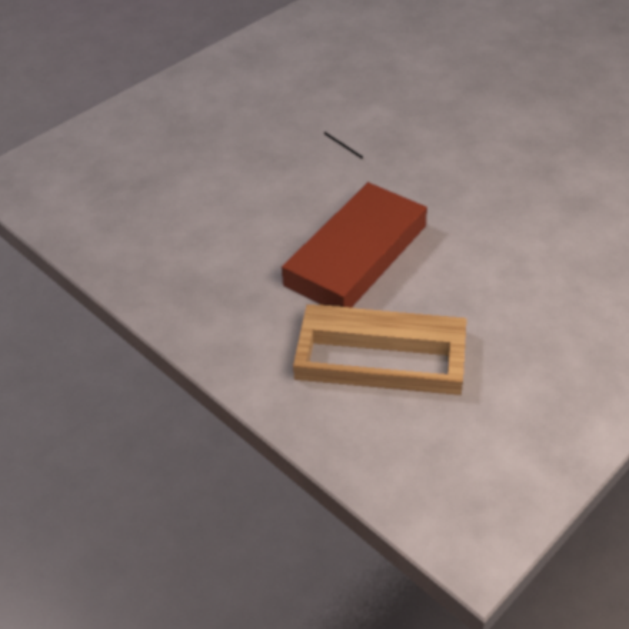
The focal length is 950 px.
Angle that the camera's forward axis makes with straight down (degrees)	43°
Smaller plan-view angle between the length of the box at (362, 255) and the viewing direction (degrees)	38°
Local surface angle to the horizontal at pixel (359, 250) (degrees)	0°
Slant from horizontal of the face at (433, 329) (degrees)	0°
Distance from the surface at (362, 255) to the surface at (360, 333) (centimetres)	9 cm
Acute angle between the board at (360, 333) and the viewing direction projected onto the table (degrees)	79°
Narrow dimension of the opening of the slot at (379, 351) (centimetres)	4 cm
